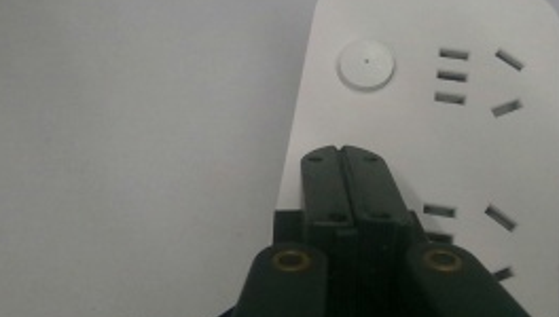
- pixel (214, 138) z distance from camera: 15.4 cm
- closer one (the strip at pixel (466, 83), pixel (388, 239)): Pixel (388, 239)
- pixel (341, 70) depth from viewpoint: 12.0 cm
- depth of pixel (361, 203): 7.7 cm
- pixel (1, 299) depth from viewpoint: 14.4 cm
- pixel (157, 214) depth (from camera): 14.8 cm
